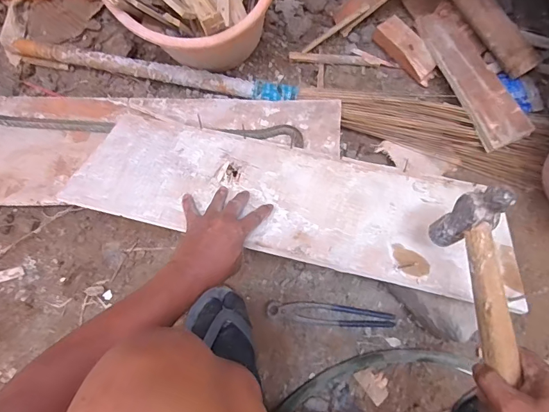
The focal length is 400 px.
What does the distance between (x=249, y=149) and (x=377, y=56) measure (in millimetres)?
381

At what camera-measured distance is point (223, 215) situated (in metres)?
0.509

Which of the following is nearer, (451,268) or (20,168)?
(451,268)

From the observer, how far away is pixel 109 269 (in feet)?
2.417

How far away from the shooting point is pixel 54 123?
0.732m

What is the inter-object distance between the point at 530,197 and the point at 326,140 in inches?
15.93

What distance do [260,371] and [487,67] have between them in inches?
28.59

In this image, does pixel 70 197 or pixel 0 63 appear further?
pixel 0 63

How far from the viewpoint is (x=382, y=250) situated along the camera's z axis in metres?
0.545

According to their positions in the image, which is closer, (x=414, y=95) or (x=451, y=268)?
(x=451, y=268)

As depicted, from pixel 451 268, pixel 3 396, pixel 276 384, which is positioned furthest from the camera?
pixel 276 384

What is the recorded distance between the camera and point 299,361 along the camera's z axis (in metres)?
0.713

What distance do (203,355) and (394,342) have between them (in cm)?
53.3

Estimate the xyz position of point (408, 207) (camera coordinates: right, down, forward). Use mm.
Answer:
(202, 3, 606)

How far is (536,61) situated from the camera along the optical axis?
77.0 centimetres

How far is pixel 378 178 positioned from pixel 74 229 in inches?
21.74

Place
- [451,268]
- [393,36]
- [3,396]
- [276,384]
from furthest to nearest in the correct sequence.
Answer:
1. [393,36]
2. [276,384]
3. [451,268]
4. [3,396]

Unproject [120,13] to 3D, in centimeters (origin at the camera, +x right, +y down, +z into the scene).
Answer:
(-23.6, -29.6, 61.8)

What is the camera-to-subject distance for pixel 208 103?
30.00 inches

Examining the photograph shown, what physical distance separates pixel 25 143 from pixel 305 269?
55.1 centimetres

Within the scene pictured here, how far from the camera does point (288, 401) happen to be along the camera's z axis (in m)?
0.692

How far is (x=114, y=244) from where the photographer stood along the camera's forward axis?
2.429ft

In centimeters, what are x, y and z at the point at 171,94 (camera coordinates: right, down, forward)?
(-20.9, -22.6, 81.5)
